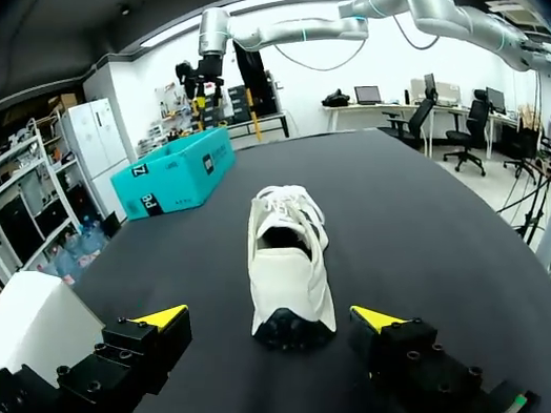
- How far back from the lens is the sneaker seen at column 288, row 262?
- approx. 17 centimetres
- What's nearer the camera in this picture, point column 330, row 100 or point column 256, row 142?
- point column 330, row 100
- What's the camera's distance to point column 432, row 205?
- approx. 36 centimetres
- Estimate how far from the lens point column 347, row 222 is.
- approx. 38 centimetres
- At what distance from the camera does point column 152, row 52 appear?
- approx. 268 centimetres
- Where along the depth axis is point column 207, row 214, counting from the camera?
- approx. 51 centimetres
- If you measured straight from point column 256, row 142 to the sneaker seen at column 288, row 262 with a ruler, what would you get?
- approx. 336 centimetres
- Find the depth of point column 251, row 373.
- approx. 18 centimetres
